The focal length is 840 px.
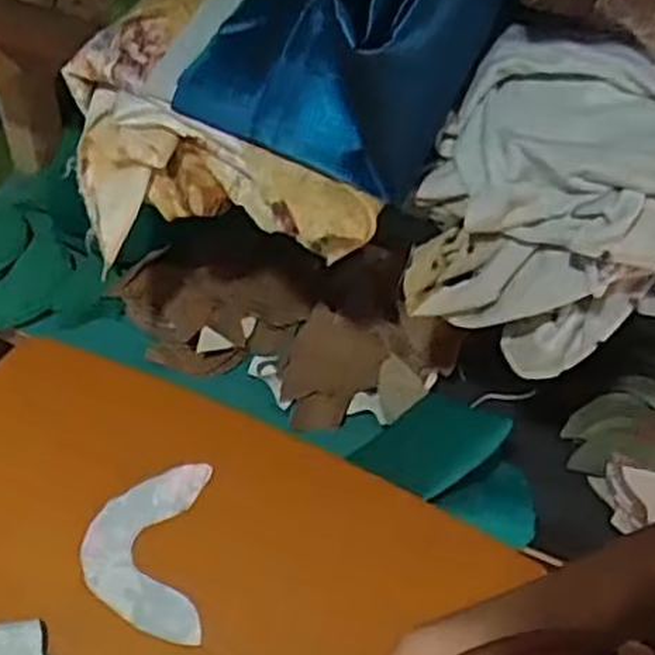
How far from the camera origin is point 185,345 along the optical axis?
806 millimetres

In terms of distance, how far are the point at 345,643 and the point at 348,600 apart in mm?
30

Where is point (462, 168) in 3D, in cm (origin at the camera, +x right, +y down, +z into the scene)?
(8.6, -10.2, 57.1)

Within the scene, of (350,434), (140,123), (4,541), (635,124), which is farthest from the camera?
(350,434)

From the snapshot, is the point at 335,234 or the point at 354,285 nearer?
the point at 335,234

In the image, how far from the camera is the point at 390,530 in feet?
1.981

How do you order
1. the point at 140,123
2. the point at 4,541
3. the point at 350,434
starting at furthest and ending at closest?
the point at 350,434 > the point at 4,541 > the point at 140,123

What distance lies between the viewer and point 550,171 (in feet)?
1.771

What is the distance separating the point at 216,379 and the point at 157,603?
283 mm

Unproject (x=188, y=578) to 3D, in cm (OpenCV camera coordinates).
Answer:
(-9.7, 17.3, 56.6)

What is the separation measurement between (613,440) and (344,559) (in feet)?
0.976

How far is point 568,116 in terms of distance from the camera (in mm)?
549

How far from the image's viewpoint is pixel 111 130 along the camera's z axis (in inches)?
24.32

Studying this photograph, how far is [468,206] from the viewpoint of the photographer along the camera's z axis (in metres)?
0.572

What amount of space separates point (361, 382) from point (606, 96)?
0.340 m

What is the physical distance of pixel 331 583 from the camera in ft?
1.879

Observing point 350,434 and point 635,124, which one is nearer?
point 635,124

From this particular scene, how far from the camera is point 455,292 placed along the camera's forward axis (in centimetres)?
59.9

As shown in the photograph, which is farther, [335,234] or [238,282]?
[238,282]

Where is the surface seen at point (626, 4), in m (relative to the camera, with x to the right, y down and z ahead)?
(0.174, -0.189, 0.536)

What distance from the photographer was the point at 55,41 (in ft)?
2.455

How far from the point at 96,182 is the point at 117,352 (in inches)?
8.81

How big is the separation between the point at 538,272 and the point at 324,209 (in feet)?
0.479
